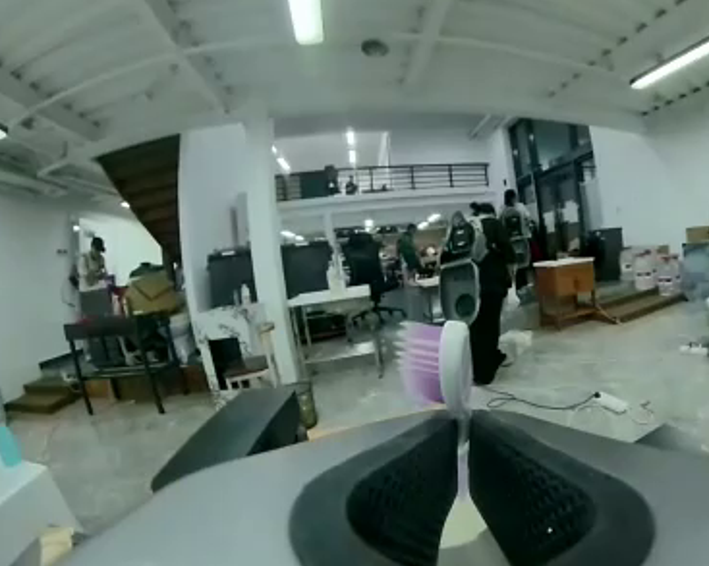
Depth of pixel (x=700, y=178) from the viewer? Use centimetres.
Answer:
approximately 190.2 centimetres
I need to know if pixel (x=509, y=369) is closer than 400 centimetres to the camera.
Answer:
yes
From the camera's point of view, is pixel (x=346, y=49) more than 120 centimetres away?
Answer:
yes
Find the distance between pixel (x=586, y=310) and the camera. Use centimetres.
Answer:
approximately 258.1 centimetres
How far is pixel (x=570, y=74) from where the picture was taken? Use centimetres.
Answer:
approximately 209.2 centimetres
